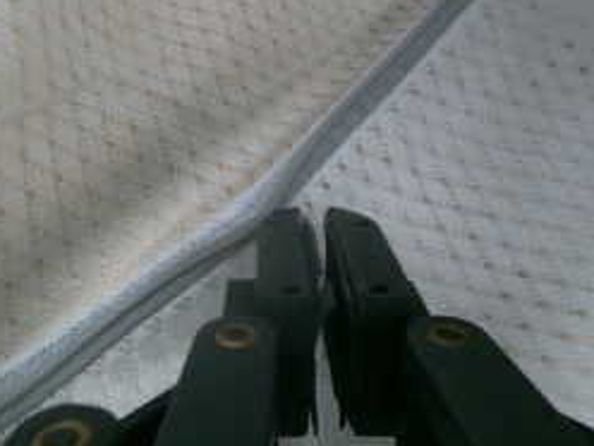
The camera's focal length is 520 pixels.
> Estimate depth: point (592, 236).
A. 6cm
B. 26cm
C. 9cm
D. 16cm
D
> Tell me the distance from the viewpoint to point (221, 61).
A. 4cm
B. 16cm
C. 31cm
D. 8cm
B
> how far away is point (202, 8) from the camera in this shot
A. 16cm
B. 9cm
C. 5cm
A
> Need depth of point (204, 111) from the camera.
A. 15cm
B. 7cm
A
